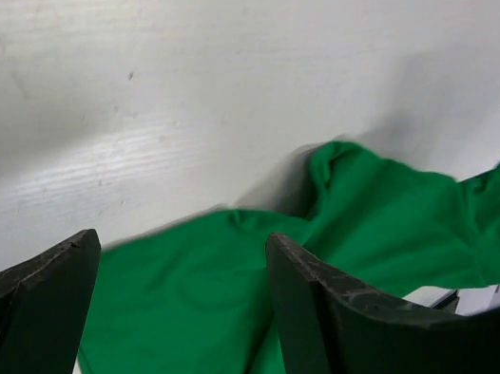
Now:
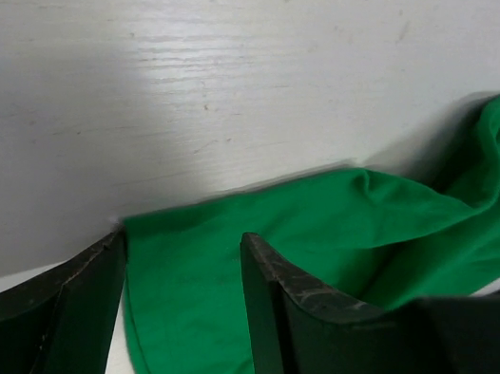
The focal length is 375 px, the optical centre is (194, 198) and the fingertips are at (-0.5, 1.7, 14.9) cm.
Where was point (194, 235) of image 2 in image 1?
[112, 273]
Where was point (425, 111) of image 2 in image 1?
[267, 164]
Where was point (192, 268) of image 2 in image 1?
[119, 300]
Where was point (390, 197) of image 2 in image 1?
[256, 226]
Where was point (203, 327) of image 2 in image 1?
[144, 354]
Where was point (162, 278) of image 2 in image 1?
[96, 310]
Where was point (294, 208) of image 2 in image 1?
[188, 244]
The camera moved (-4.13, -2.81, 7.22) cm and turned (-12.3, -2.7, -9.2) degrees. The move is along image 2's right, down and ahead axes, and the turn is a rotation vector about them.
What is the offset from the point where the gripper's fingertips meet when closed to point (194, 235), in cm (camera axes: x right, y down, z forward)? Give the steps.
In image 1: (112, 273)
Lens distortion: small
With the camera's turn undone = (112, 273) rotated by (12.3, 2.7, 9.2) degrees = (127, 179)
Parallax in x = 127 − 194 = -67 px
Pixels from centre = 127 − 194 = -67 px
Depth = (focal length × move right − pixels from centre × move ahead) ÷ parallax = (375 × (-4.13) − (-67) × 7.22) ÷ (-67) = (-1548.75 − (-483.74)) ÷ (-67) = -1065.01 ÷ (-67) = 15.9 cm
Right of the camera = (x − centre x) × depth ÷ focal length = (194 − 194) × 15.9 ÷ 375 = 0.0 cm
Down from the camera = (y − centre y) × depth ÷ focal length = (235 − 198) × 15.9 ÷ 375 = 1.6 cm
Offset = (right, down, depth) − fingertips = (0.0, 1.6, 15.9) − (-0.5, 1.7, 14.9) = (0.5, -0.1, 1.0) cm
If I closed now, would that point be between the fingertips? maybe
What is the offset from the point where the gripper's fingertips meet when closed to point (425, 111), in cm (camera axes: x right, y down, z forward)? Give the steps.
In image 1: (267, 164)
Lens distortion: small
With the camera's turn undone = (267, 164) rotated by (12.3, 2.7, 9.2) degrees = (300, 94)
Parallax in x = 300 − 425 = -125 px
Pixels from centre = 300 − 194 = 106 px
Depth = (focal length × move right − pixels from centre × move ahead) ÷ parallax = (375 × (-4.13) − 106 × 7.22) ÷ (-125) = (-1548.75 − 765.32) ÷ (-125) = -2314.07 ÷ (-125) = 18.5 cm
Right of the camera ≈ 11.5 cm
Down from the camera ≈ -4.4 cm
Offset = (right, down, depth) − fingertips = (11.5, -4.4, 18.5) − (-0.5, 1.7, 14.9) = (12.0, -6.1, 3.6) cm
If I closed now, would that point be between the fingertips? no
